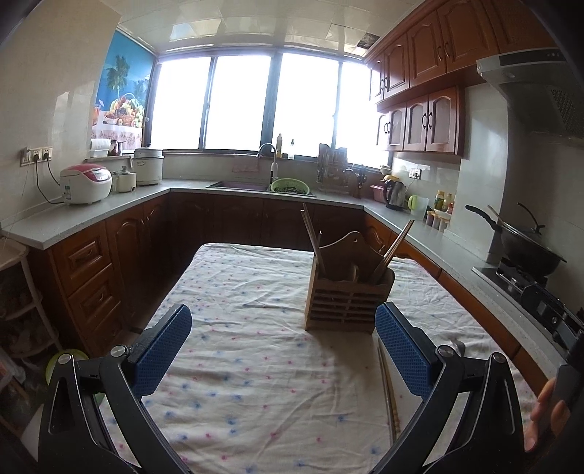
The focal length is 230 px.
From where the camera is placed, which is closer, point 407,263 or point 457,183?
point 407,263

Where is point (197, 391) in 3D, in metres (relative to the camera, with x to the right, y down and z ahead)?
(-0.117, 0.213, 0.248)

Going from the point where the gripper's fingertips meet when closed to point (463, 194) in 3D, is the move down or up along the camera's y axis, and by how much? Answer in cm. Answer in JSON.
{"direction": "up", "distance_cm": 26.7}

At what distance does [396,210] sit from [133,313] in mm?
1933

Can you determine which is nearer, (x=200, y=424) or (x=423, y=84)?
(x=200, y=424)

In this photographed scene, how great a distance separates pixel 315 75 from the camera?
1.85 metres

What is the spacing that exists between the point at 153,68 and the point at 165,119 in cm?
68.0

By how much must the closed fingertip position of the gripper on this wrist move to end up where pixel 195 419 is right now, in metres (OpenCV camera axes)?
(-0.109, 0.194, 0.072)

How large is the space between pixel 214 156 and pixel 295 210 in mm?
1013

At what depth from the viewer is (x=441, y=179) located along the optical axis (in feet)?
4.28

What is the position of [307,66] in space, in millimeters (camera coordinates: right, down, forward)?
(270, -1788, 1819)

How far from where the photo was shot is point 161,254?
1.49m

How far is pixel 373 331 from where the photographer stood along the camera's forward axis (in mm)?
407

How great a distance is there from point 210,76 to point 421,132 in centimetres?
204.9

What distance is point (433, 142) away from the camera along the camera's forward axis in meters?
1.06

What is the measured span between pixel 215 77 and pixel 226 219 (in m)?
1.60

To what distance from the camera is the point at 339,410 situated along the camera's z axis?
239 millimetres

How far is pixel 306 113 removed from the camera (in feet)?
6.55

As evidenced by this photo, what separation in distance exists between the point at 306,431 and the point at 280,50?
8.665ft

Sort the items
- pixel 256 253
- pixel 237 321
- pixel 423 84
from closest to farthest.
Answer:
pixel 237 321 → pixel 256 253 → pixel 423 84

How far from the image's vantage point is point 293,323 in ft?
1.38

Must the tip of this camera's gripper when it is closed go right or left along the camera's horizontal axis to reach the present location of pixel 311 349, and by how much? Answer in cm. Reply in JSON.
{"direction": "right", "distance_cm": 5.3}

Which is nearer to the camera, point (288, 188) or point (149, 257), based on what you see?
point (149, 257)

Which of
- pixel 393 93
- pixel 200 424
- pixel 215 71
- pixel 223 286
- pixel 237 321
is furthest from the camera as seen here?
pixel 215 71

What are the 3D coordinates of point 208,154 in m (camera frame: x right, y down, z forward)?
(-0.685, -0.799, 1.953)

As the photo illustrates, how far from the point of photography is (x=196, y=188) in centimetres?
150.5

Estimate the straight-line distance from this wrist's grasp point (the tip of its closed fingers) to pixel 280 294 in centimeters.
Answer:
39.1
